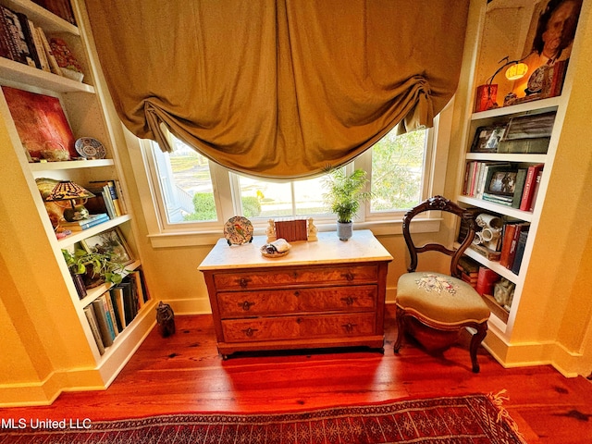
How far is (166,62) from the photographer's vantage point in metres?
1.47

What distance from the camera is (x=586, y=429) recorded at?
1123 mm

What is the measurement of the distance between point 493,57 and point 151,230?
2620 millimetres

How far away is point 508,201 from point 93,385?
8.88ft

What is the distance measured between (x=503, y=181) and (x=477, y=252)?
51 centimetres

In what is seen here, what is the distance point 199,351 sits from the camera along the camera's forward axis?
5.62 feet

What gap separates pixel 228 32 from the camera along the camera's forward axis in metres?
1.43

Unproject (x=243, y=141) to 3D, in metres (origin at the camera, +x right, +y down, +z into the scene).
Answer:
(-0.35, -0.53, 1.58)

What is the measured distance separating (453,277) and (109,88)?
2.51 meters

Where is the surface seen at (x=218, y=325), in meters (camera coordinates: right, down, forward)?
(-0.50, 0.67, 1.55)

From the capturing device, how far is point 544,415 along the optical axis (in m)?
1.19

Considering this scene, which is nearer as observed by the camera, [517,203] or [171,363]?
[517,203]

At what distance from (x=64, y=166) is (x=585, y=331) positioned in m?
2.92

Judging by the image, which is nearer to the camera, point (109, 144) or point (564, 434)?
point (564, 434)

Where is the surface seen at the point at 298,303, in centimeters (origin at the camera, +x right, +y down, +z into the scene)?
(1, 52, 152)

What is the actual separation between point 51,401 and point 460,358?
8.07 ft

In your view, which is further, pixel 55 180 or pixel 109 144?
pixel 109 144

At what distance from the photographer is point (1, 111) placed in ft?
3.34

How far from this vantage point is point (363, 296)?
150 centimetres

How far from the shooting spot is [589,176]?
1.11 m

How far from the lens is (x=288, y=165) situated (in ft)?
5.38
